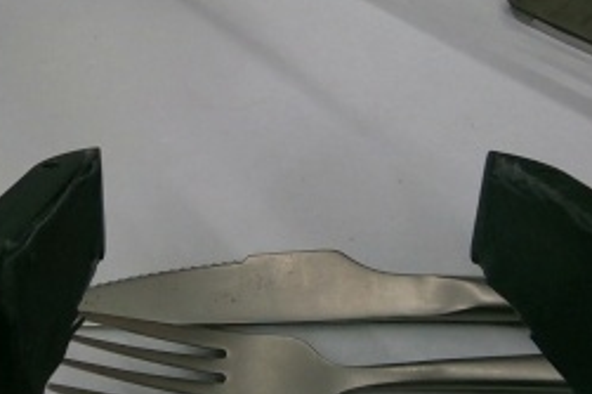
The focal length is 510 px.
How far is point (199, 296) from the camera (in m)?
0.138
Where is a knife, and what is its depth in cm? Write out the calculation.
Position in the image: (296, 286)
Edge pixels: (299, 253), (299, 322)
Size in pixels = 322 - 253 = 69 px
True size: about 1.9 cm
Depth = focal length * true size / size in pixels = 510 * 1.9 / 69 = 14.0 cm
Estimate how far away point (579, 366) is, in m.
0.069
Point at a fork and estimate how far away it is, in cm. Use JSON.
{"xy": [274, 383], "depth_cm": 12.1}
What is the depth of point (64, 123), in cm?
18.9
